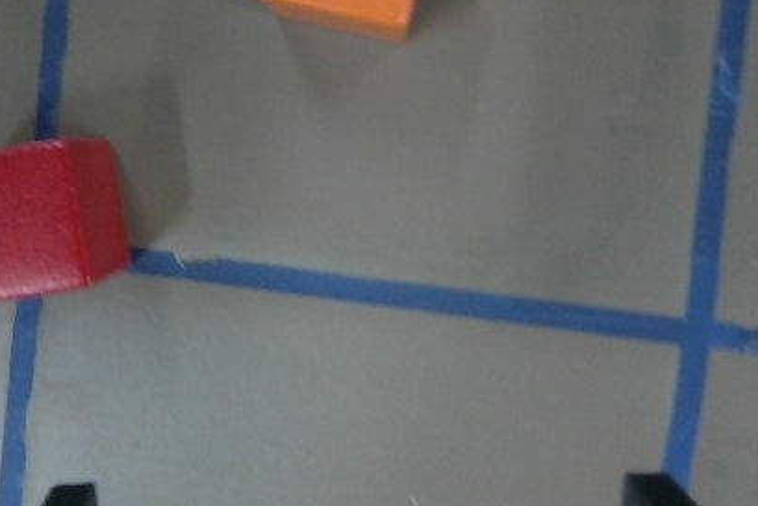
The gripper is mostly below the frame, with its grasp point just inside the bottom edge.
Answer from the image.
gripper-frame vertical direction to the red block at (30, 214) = up
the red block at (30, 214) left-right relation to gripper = left
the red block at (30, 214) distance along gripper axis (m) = 0.124
